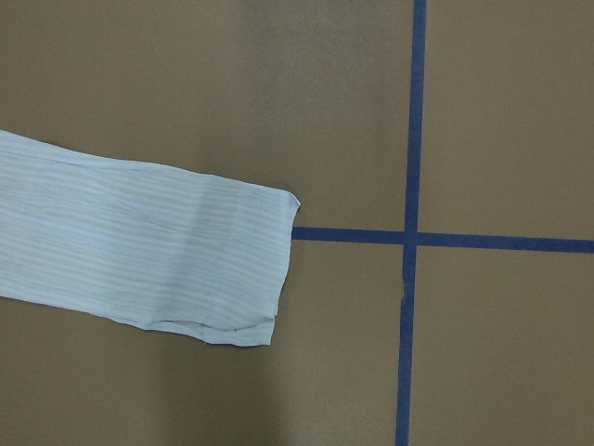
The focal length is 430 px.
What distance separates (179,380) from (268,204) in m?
0.148

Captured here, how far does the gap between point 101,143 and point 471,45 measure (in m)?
0.295

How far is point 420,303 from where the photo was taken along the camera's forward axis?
32.4cm

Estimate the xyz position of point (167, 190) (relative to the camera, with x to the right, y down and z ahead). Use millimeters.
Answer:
(-99, -24, 326)

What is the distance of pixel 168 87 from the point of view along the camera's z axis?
0.332 metres

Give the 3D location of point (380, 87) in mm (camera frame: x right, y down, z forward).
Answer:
(64, -103, 331)

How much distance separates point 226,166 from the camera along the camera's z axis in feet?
1.082

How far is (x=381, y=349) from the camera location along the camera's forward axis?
322mm

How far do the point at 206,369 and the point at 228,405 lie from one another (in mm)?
32

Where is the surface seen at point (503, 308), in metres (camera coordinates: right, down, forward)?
(0.155, 0.066, 0.323)

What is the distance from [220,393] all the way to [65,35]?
0.300 meters

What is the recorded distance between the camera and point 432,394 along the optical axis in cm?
32.1

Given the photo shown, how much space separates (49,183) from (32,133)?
43 mm

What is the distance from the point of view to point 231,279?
1.054 ft

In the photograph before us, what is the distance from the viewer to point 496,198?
32.7 centimetres

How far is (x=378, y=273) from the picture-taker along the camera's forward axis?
0.325m

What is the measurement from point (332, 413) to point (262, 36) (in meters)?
0.292

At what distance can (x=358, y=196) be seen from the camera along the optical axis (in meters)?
0.328
